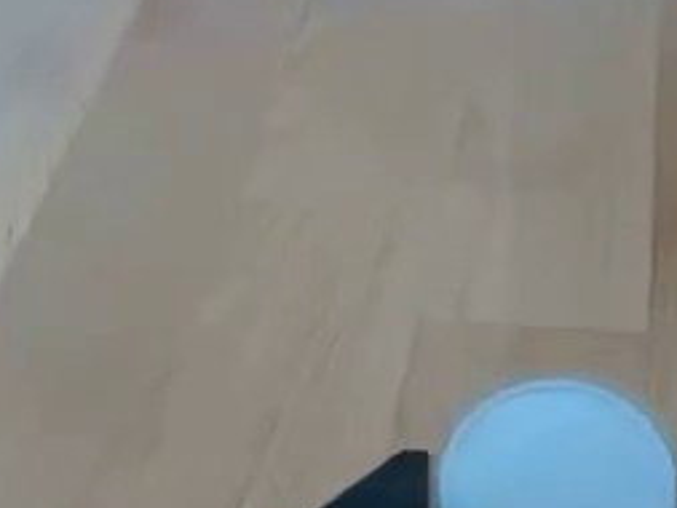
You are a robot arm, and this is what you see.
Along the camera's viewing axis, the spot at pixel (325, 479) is 16.2 centimetres out.
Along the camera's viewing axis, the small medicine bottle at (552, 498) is 9.1 centimetres out.
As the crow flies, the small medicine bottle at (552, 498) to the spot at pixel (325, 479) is 7.7 centimetres.
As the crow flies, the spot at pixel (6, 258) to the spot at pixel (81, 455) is 5.7 centimetres.
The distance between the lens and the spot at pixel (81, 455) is 17.6 centimetres.
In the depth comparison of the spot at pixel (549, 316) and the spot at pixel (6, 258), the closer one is the spot at pixel (549, 316).
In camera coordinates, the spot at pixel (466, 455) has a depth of 9.6 centimetres.
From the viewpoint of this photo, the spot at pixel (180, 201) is 21.2 centimetres away.
